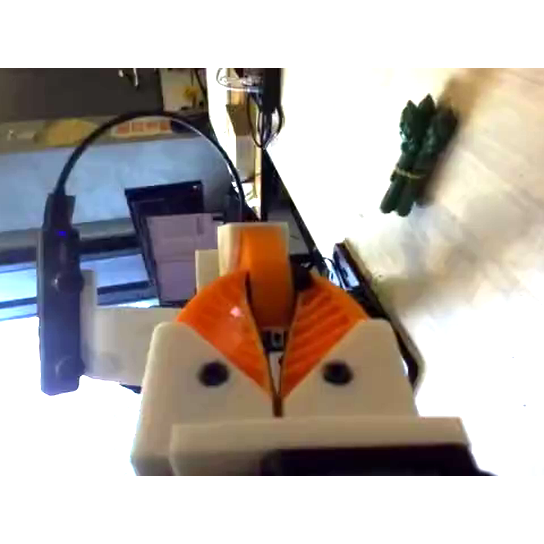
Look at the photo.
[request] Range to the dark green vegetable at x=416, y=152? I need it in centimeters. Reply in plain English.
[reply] I'd say 31.0cm.
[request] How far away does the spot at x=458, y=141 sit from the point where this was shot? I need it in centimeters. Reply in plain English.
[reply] About 29.0cm.
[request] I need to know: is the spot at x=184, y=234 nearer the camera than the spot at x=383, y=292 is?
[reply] nope
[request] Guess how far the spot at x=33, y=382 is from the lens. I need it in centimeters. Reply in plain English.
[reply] Approximately 295.0cm.
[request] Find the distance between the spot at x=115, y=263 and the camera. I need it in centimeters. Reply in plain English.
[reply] Roughly 327.9cm.
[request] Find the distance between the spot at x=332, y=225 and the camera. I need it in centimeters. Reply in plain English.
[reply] It's roughly 55.2cm from the lens.
